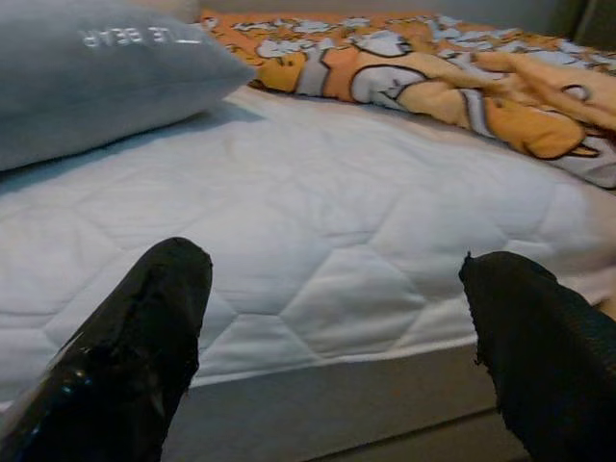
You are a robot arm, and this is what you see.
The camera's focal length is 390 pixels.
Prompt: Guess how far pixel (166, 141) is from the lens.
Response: The camera is 48.1 cm from pixel (166, 141).

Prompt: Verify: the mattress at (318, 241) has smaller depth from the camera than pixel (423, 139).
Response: yes

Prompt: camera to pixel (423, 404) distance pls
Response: About 41.1 cm from the camera.

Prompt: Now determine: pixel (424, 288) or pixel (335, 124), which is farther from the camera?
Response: Pixel (335, 124) is further away.

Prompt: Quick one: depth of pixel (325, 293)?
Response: Roughly 32.9 cm.

